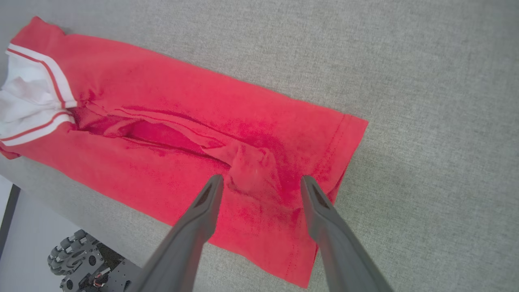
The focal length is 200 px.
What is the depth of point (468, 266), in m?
0.13
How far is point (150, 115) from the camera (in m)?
0.19
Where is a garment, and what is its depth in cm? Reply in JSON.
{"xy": [139, 122], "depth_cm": 19.8}
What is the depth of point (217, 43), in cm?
18.9
